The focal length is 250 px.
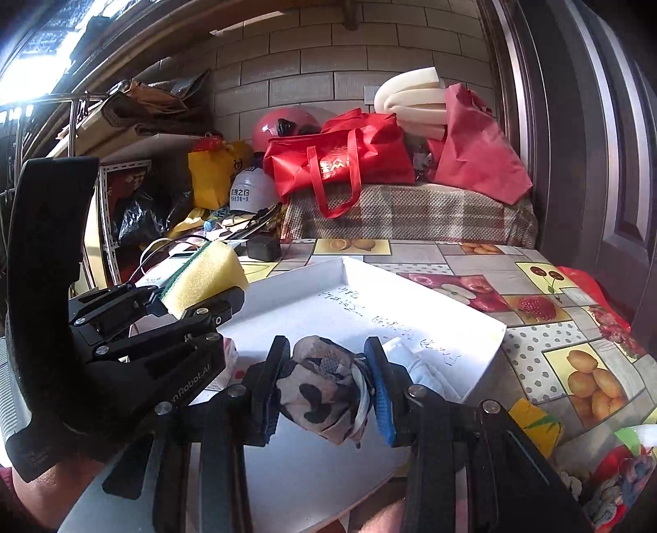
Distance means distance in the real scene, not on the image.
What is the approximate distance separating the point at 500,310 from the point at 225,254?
33.7 cm

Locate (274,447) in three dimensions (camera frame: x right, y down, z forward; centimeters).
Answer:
(-3.6, 11.8, 14.6)

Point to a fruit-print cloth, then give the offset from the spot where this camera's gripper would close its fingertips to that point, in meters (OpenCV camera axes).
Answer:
(534, 307), offset (0.308, 0.007, 0.151)

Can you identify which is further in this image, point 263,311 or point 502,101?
point 502,101

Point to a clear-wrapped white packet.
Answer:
(414, 361)

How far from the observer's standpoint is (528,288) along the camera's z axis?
1.074 ft

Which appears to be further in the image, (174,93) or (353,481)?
(174,93)

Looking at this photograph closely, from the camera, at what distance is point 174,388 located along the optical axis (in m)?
0.078

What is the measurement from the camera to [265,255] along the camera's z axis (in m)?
0.483

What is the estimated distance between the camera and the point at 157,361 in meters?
0.086

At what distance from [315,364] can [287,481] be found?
0.318 feet

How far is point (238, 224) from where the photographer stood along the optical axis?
775mm

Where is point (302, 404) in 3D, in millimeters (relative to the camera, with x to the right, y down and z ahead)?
(-9, 47, 86)

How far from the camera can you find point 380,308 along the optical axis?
31.1 cm

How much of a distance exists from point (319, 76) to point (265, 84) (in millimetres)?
234

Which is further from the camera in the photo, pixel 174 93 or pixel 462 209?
pixel 174 93

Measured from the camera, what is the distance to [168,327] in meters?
0.106

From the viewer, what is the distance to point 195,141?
0.753 metres

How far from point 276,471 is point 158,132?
0.887 m
